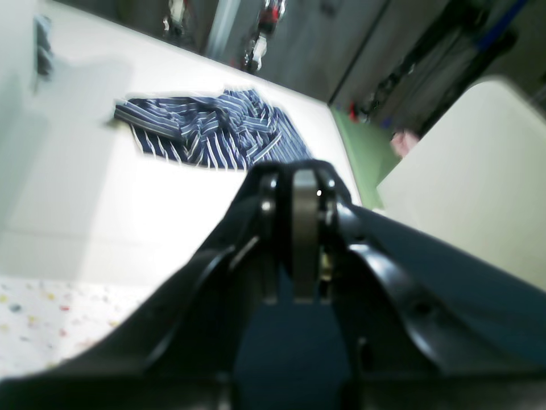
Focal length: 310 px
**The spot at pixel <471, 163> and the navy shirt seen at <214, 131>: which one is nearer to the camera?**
Looks like the spot at pixel <471, 163>.

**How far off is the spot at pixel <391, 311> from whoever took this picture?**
I'd say 61 millimetres.

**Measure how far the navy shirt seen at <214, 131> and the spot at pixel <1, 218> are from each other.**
Around 504 millimetres, point to point.

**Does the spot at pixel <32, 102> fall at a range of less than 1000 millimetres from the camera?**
yes

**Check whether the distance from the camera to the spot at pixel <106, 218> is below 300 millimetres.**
no

